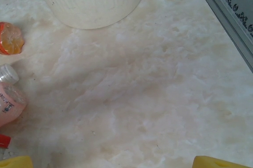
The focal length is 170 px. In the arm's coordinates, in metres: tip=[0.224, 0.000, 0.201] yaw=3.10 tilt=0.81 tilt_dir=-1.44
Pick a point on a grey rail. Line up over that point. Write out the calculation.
Grey rail: pixel (230, 17)
Spot straight below the gripper: (133, 162)
Gap right in the image ≈ 0.221 m
Gap up in the image ≈ 0.291 m
Image right, in the arm's axes = (cos(yaw), sin(yaw)) = (cos(3.10), sin(3.10)) = (-0.999, 0.042)
Image up, in the arm's axes = (-sin(yaw), cos(yaw)) = (-0.042, -0.999)
Move = gap right · image right + gap up · image up = 0.221 · (-0.999, 0.042) + 0.291 · (-0.042, -0.999) = (-0.233, -0.281) m
Target = tip + move = (0.224, 0.000) + (-0.233, -0.281) = (-0.009, -0.281) m
Length of the move = √((-0.233)² + (-0.281)²) = 0.365 m
Lined up before moving (within 0.02 m)? 0.365 ≥ 0.02, so no
